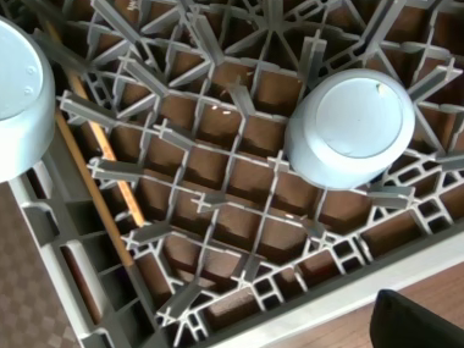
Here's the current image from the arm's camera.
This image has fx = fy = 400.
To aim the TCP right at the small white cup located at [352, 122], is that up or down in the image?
up

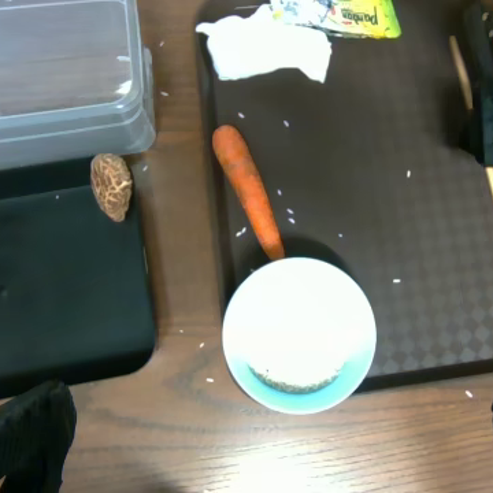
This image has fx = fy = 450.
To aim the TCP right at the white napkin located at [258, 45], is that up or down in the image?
up

